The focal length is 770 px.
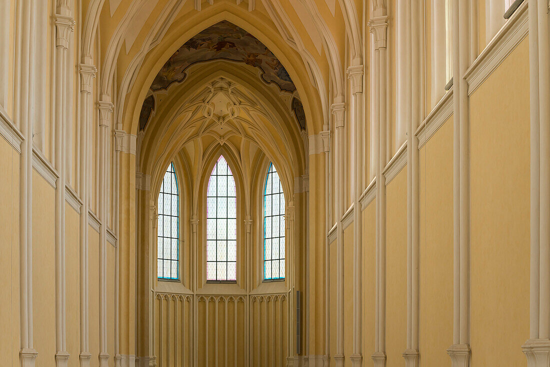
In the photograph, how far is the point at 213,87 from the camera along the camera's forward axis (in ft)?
90.5

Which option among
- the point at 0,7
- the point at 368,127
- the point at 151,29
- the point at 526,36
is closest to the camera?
the point at 526,36

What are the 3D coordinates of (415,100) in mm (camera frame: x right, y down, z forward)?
(1832, -1083, 10078)

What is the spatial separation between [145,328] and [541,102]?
805 inches

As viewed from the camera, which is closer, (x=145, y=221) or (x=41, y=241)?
(x=41, y=241)

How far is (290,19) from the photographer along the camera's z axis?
1911 centimetres

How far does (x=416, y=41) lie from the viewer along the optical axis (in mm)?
10289

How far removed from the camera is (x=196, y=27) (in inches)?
817

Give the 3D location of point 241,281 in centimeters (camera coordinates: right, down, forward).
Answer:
(-149, 432, 3422)

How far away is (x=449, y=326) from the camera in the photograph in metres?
8.20

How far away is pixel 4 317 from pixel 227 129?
24465 mm

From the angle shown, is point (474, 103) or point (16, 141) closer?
point (474, 103)

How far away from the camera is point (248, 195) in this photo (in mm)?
34531

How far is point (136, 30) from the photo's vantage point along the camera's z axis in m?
19.3

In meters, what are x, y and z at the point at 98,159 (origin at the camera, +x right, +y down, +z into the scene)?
(-4.14, -0.56, 18.20)

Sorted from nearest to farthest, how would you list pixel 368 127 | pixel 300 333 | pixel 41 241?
pixel 41 241, pixel 368 127, pixel 300 333

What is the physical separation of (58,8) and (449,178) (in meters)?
8.04

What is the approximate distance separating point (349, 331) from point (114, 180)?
7.75 meters

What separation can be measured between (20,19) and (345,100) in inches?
353

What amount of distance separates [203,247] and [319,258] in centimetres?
1493

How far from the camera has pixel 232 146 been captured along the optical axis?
3459cm

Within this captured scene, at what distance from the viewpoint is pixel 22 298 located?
9.85 m
